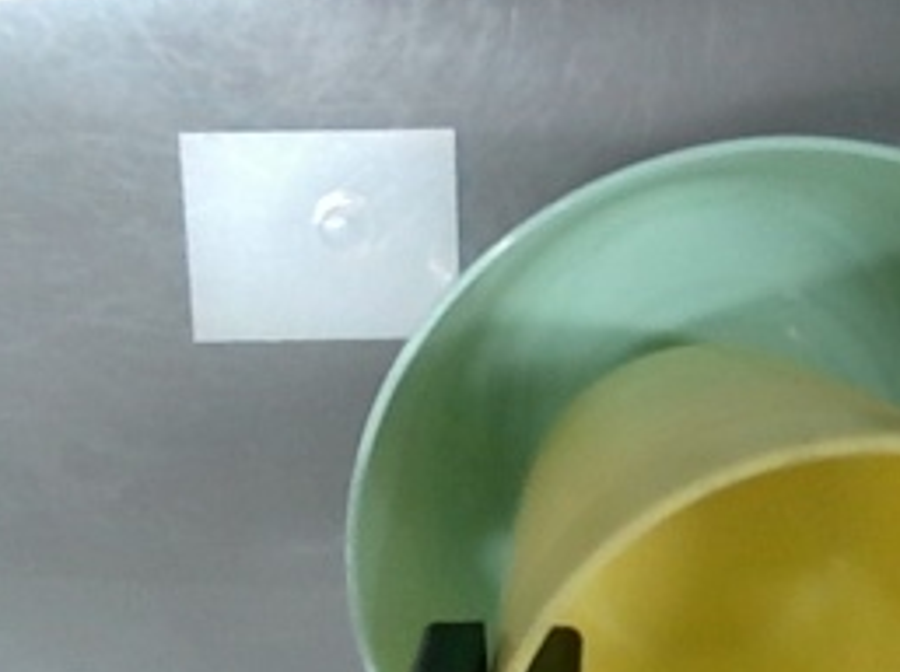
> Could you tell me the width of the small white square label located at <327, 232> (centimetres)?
4.4 centimetres
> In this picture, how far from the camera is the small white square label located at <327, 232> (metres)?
0.222 metres
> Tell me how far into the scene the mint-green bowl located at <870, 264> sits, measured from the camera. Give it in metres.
0.217 metres
